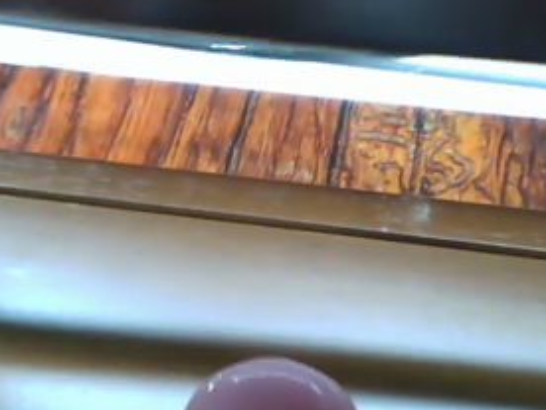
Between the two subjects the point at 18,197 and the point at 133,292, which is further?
the point at 18,197

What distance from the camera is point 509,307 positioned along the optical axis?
34.7 centimetres

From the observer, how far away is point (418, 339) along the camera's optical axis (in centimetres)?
33.8

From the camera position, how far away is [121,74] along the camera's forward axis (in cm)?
45.2

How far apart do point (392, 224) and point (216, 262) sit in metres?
0.075

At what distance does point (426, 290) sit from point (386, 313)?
0.020 meters

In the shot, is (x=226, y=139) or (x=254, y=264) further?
(x=226, y=139)

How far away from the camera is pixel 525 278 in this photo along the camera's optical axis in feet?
1.167

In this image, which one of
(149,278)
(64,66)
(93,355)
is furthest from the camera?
(64,66)

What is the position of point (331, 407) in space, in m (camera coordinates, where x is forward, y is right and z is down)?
(0.227, 0.015, 0.052)

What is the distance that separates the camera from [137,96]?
44.3 centimetres

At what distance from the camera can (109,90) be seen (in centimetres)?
44.6

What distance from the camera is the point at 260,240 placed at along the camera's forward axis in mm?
367

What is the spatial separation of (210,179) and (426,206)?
0.093m

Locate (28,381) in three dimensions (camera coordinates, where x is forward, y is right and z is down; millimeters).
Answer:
(324, -90, 65)

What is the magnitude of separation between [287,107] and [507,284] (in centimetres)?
14.3

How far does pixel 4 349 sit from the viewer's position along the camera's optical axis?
333 millimetres

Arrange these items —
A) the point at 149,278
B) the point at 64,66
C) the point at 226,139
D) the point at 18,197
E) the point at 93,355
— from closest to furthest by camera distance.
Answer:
the point at 93,355
the point at 149,278
the point at 18,197
the point at 226,139
the point at 64,66

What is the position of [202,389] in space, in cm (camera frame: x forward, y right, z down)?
(22.8, -1.8, 4.7)

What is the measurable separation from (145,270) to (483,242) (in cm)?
13.8

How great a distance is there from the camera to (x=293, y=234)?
36.9 centimetres

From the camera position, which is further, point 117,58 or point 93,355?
point 117,58

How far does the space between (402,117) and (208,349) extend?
163 millimetres
